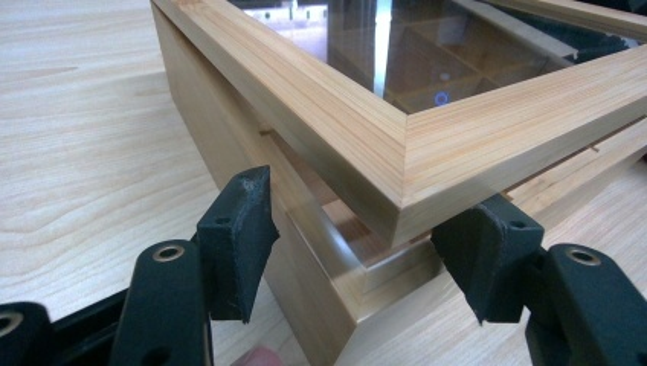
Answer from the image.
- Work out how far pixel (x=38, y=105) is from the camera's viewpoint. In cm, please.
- 23.4 cm
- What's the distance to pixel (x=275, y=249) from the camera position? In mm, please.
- 121 mm
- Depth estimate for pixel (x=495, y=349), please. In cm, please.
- 15.9 cm
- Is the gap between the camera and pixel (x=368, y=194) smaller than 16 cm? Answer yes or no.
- yes
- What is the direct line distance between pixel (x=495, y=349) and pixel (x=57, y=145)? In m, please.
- 0.280 m
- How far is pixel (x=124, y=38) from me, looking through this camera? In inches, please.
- 12.2 in
